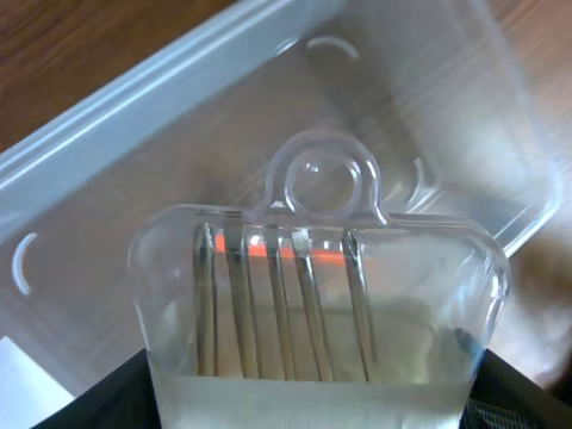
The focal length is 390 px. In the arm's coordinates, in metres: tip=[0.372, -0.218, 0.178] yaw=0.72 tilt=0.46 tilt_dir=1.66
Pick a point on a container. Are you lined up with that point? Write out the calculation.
Container: at (387, 70)
Where the gripper would land: (239, 240)
Error right in the picture ≈ 0.111 m
Error up in the picture ≈ 0.127 m
Picture right, in the arm's axes = (cos(yaw), sin(yaw)) = (cos(0.72), sin(0.72)) = (0.752, 0.659)
Picture up, in the arm's axes = (-sin(yaw), cos(yaw)) = (-0.659, 0.752)
Move = error right * picture right + error up * picture up = 0.111 * (0.752, 0.659) + 0.127 * (-0.659, 0.752) = (0.000, 0.169) m
New position = tip + move = (0.372, -0.218) + (0.000, 0.169) = (0.372, -0.049) m
Distance to move = sqrt(0.000^2 + 0.169^2) = 0.169 m
Lined up (within 0.02 m)? 0.169 >= 0.02, so no
